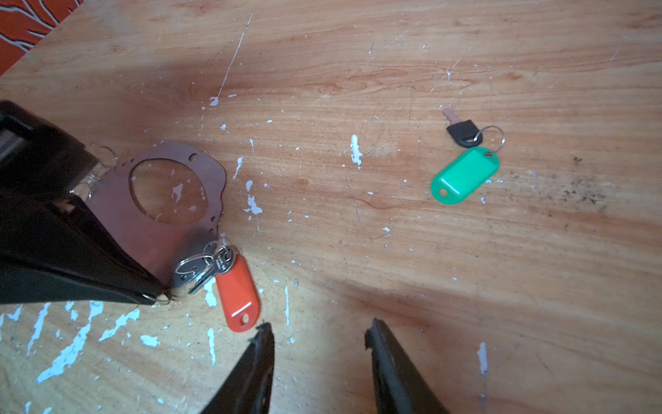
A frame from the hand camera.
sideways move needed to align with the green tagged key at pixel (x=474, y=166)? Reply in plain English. It's 0.098 m right.
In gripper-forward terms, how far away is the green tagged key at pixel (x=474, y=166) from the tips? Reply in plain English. I'd say 0.085 m.
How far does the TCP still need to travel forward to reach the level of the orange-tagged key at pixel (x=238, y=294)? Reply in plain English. 0.047 m from the fingertips.
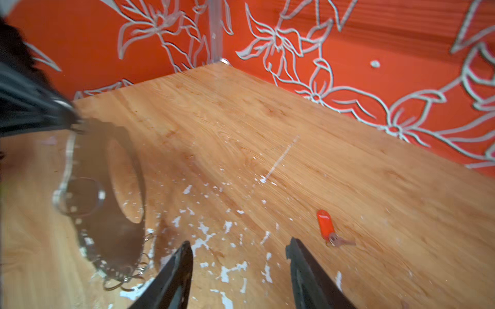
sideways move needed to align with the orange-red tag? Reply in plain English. It's 0.132 m right.
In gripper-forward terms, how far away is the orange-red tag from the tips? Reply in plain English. I'd say 0.147 m.
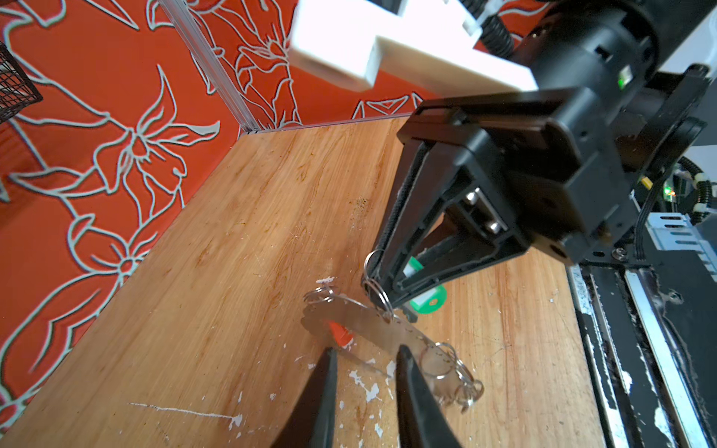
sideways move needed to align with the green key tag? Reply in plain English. It's 0.038 m right.
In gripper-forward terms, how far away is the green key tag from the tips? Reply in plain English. I'd say 0.050 m.
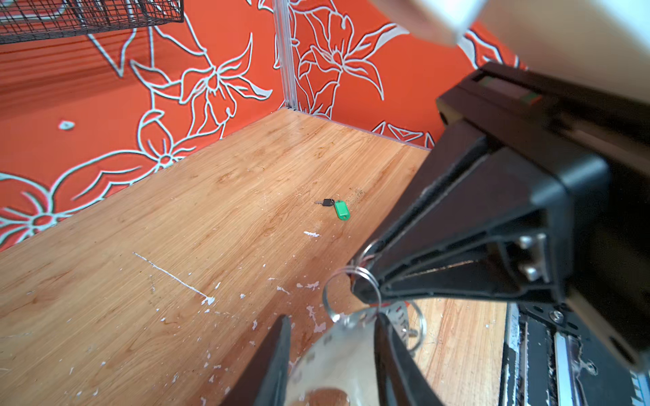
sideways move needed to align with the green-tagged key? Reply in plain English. It's 0.025 m right.
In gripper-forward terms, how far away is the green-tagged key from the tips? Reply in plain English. I'd say 0.323 m.
